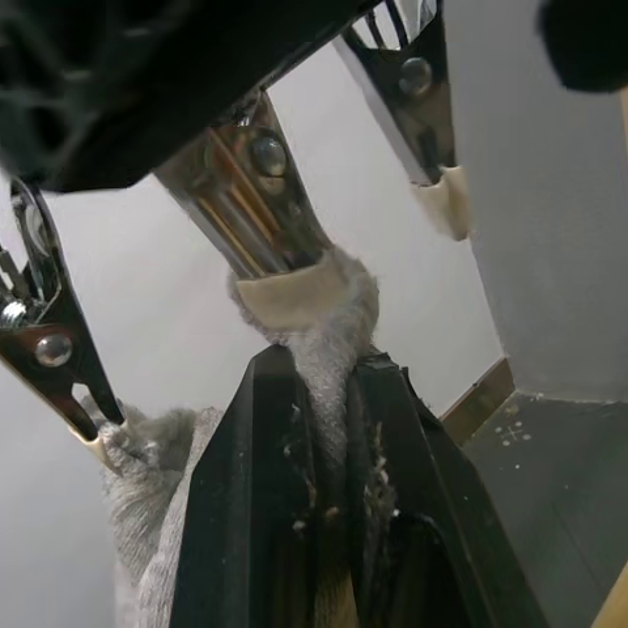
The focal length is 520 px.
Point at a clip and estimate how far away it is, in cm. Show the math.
Location: (249, 183)
Edges: (209, 239), (296, 168)
Apparent size = √((296 − 209)² + (239 − 168)²) = 112 px
True size ≈ 2.0 cm
Distance = focal length × true size / apparent size = 520 × 2.0 / 112 = 9.3 cm
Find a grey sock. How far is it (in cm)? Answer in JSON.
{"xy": [346, 315], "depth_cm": 9.1}
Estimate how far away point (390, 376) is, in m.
0.079
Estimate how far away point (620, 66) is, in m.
0.061
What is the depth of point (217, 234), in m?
0.091
